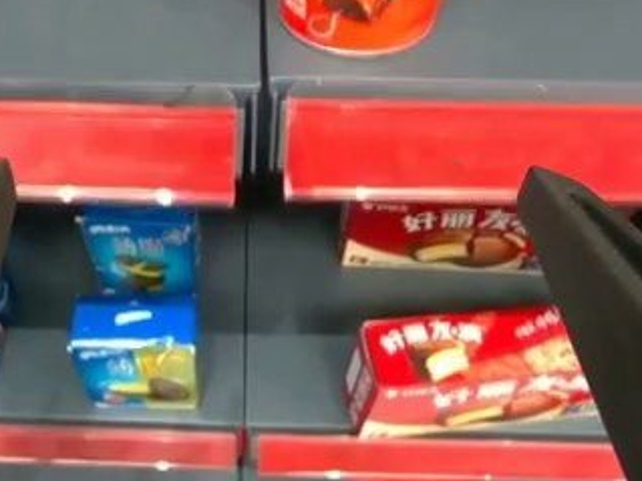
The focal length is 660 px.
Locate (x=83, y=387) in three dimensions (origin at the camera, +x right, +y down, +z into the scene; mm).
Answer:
(-208, 129, 562)

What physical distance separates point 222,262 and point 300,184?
35.0cm

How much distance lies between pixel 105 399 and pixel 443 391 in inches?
10.81

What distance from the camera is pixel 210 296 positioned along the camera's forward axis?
64.1cm

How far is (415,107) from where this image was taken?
308mm

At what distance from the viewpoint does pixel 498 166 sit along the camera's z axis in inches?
13.17

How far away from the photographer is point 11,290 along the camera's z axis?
1.952 ft

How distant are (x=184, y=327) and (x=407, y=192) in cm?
23.5

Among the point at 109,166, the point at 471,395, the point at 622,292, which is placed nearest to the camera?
the point at 622,292

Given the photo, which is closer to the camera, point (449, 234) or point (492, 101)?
point (492, 101)

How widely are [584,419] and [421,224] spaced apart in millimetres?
213

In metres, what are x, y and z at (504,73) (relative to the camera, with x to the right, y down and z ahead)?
(0.085, -0.079, 0.322)

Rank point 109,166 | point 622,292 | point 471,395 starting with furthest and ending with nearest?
point 471,395 → point 109,166 → point 622,292

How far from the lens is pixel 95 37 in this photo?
294mm

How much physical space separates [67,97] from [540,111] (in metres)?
0.214

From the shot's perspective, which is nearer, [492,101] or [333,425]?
[492,101]

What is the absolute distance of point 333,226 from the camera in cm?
69.6

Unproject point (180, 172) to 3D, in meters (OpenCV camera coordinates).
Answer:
(-0.065, -0.032, 0.297)

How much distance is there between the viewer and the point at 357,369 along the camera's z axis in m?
0.557

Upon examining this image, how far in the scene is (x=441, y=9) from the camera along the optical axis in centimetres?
34.2

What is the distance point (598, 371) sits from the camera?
10.8 cm

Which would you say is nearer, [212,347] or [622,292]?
[622,292]

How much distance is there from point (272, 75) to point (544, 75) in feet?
0.417
